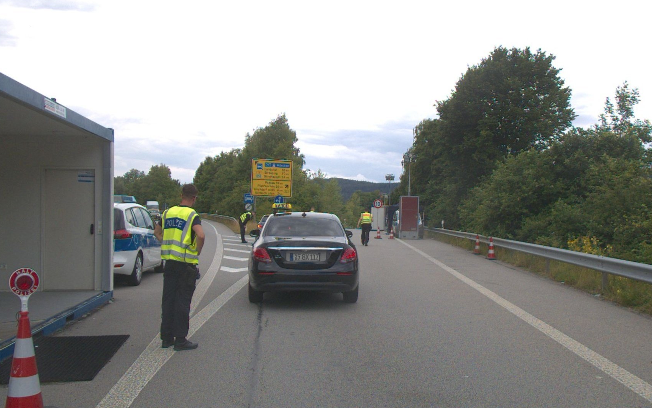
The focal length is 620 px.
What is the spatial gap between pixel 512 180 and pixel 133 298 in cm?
1637

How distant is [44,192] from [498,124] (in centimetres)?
3295

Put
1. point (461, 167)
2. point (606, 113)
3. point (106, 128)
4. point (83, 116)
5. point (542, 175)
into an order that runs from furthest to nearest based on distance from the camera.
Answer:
1. point (461, 167)
2. point (606, 113)
3. point (542, 175)
4. point (106, 128)
5. point (83, 116)

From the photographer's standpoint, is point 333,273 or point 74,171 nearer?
point 333,273

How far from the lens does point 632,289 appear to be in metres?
11.1

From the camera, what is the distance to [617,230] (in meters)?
16.9

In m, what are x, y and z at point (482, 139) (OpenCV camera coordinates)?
(9.84, -3.84, 38.50)

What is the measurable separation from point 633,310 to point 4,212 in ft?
34.7

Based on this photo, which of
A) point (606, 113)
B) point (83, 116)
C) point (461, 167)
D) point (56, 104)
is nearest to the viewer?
point (56, 104)

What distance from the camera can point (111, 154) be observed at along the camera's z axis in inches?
412

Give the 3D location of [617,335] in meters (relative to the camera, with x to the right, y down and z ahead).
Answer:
(3.74, 1.60, 7.81)

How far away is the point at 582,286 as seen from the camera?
1327cm

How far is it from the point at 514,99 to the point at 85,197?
3274 cm

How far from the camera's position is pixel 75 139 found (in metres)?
10.6

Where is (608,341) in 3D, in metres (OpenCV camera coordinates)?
(3.44, 1.59, 7.41)

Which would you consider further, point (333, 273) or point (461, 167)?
point (461, 167)

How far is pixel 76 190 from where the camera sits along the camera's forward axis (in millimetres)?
10724

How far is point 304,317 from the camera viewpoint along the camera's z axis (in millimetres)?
8949

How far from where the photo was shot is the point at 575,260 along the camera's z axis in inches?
552

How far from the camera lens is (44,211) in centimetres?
1059

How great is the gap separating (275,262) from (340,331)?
1.93 meters

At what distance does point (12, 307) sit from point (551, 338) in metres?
8.57

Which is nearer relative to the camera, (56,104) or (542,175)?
(56,104)
